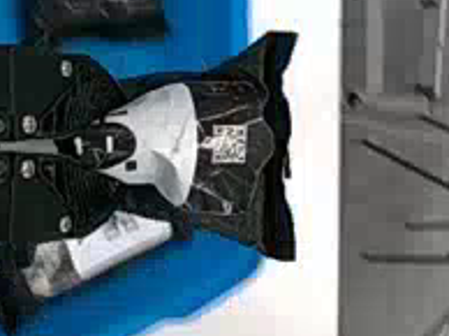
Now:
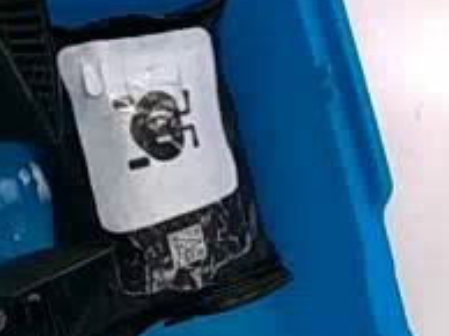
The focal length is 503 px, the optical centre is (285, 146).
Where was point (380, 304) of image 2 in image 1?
[237, 33]
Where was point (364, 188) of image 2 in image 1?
out of view
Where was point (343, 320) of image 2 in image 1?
[211, 44]
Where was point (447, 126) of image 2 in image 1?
out of view
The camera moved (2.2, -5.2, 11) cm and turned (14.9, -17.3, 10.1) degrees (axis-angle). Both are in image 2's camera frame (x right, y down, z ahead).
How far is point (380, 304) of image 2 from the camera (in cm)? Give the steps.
In image 1: (237, 33)
Lens distortion: small
Corrected for the turn = (237, 33) rotated by (-14.9, 17.3, -10.1) degrees = (382, 162)
Shift in y = 162 - 304 = -142 px
Pixels from centre = 162 - 146 = 16 px
Depth = (focal length · move down - pixels from centre · move ahead) / shift = (503 · (-5.2) - 16 · 11) / (-142) = (-2615.6 - 176) / (-142) = -2791.6 / (-142) = 19.7 cm
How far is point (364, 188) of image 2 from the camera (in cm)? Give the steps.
In image 1: out of view, so can't triangulate
Depth by eye ≈ 19.0 cm
